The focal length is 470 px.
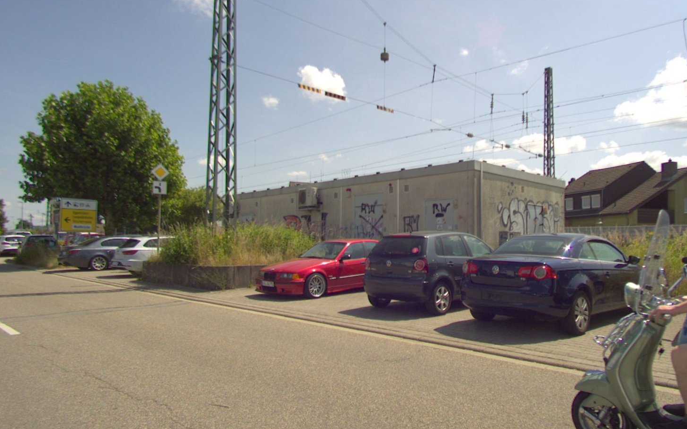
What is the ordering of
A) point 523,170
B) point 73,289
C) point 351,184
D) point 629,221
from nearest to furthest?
point 73,289, point 523,170, point 351,184, point 629,221

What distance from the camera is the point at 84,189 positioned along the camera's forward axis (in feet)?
77.5

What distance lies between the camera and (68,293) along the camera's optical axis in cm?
1351

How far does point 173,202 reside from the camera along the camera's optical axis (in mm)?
26076

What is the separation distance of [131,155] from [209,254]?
13.2 metres

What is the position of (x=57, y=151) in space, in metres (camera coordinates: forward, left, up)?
(23.19, 13.27, 2.85)

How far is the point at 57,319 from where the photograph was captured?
9054 mm

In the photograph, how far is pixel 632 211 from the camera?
109 feet

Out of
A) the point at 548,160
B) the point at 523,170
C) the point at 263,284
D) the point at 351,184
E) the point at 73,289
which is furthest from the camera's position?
the point at 548,160

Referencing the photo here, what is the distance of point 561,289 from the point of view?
6068 millimetres

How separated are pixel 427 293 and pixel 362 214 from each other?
9643mm

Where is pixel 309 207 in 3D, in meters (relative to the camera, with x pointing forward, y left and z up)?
(19.13, 1.33, 0.25)

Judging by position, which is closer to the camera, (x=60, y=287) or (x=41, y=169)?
(x=60, y=287)

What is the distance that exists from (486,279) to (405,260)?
1695 mm

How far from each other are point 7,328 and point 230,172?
794cm

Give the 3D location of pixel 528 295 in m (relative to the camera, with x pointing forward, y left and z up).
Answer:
(6.05, -2.45, -1.04)

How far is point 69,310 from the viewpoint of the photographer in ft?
33.0

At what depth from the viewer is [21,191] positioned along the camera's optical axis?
23.5 meters

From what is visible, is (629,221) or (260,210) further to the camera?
(629,221)

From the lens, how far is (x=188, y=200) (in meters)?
29.6

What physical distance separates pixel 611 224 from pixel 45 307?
36.5m

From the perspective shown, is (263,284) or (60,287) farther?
(60,287)

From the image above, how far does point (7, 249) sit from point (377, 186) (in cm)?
3034
